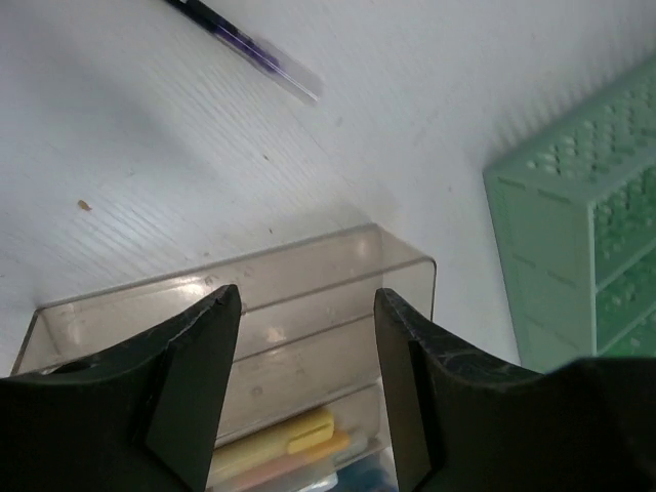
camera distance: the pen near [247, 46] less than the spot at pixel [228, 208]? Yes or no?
yes
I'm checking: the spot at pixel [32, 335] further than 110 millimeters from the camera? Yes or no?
yes
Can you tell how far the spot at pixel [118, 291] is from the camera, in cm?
Depth: 23.5 centimeters.
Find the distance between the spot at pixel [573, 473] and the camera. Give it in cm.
About 3.9 centimeters from the camera.
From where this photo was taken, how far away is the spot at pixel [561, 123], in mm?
332 millimeters from the camera.
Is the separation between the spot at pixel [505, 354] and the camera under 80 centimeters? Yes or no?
yes
